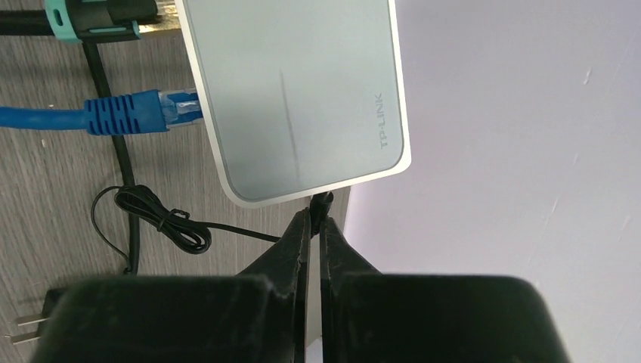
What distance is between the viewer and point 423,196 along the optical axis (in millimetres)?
425

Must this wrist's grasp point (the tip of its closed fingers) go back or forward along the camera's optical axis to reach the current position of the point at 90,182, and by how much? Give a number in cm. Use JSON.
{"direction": "forward", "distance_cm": 5.9}

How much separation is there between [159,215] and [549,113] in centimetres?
35.2

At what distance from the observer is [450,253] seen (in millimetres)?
424

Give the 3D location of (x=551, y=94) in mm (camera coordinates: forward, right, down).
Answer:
(311, 220, -84)

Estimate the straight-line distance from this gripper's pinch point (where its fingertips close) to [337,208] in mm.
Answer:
321

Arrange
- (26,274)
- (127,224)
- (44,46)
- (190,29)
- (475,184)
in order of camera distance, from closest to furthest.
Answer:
(190,29), (44,46), (26,274), (127,224), (475,184)

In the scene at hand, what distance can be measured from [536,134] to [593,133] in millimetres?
45

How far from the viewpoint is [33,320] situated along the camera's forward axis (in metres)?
0.21

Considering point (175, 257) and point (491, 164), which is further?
point (491, 164)

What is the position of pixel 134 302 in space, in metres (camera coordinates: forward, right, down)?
(0.033, -0.019, 0.012)

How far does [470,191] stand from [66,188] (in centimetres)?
38.1

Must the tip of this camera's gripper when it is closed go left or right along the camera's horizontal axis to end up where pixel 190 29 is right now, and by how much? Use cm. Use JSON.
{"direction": "left", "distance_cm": 3.6}

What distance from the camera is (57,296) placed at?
0.21 m

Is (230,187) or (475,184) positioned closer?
(230,187)

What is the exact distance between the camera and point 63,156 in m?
0.19

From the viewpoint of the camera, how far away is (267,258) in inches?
3.59

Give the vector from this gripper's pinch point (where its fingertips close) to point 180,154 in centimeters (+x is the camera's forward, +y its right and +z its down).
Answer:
(10.2, -10.6, -3.8)

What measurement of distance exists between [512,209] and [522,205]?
0.039 feet

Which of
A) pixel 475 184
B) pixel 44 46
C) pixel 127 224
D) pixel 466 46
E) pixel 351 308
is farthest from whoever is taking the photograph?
pixel 475 184

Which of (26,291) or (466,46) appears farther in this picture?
(466,46)

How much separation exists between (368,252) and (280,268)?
0.45 metres

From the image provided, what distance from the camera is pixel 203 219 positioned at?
291mm

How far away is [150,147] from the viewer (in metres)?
0.23

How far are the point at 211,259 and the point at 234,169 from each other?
0.765 ft

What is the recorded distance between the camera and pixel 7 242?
0.609ft

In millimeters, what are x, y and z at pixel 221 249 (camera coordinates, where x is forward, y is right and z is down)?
(321, -99, 66)
